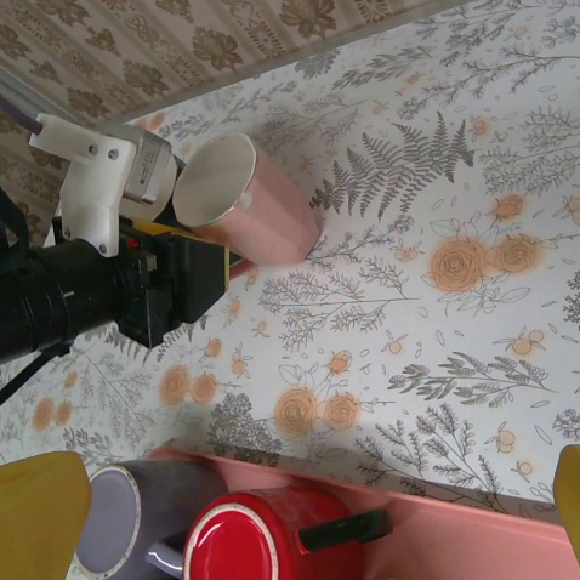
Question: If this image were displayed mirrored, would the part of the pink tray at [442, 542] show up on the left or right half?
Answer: left

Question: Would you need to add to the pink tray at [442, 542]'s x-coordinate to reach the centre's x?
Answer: no

